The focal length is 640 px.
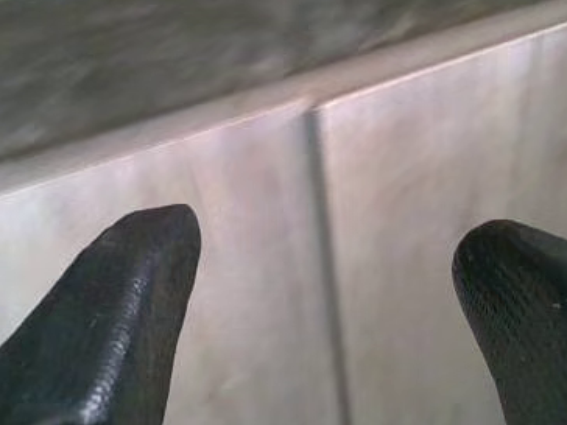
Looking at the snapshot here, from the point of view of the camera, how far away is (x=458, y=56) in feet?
1.296

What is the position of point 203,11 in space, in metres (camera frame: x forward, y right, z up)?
(0.316, -0.040, 0.100)

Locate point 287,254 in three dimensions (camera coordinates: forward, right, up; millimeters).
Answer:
(427, 3, -29)

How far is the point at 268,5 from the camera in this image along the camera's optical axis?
0.328 m

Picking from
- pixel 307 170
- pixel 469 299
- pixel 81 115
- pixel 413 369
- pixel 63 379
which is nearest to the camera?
pixel 63 379

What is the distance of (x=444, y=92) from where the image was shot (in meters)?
0.404

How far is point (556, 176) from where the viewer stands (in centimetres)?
49.7

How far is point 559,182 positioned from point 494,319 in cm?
45.1

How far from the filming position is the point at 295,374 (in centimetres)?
49.8

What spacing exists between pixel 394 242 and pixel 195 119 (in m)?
0.185

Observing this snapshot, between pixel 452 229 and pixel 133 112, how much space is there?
260 millimetres

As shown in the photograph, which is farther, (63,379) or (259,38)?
(259,38)

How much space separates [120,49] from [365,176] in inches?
7.02

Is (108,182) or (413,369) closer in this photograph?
(108,182)

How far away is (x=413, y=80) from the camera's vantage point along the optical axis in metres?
0.389

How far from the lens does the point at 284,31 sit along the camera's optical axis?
339 mm

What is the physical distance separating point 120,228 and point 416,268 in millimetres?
415

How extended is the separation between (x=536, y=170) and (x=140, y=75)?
0.313m

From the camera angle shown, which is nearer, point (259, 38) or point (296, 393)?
point (259, 38)

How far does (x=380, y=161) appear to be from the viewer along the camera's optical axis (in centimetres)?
41.2

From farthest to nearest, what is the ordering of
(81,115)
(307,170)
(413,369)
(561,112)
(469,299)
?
(413,369) → (561,112) → (307,170) → (81,115) → (469,299)

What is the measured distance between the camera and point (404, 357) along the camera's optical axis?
1.775ft

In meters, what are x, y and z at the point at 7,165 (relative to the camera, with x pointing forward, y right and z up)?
(0.319, -0.138, 0.023)
